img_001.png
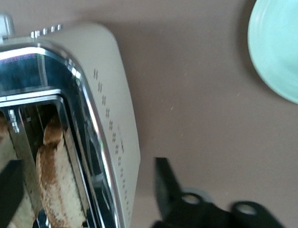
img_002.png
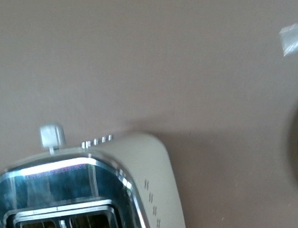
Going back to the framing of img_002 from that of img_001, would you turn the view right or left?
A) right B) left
B

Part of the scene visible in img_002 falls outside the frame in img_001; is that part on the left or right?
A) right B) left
B

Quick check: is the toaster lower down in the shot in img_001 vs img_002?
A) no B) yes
A

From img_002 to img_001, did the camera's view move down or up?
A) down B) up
A

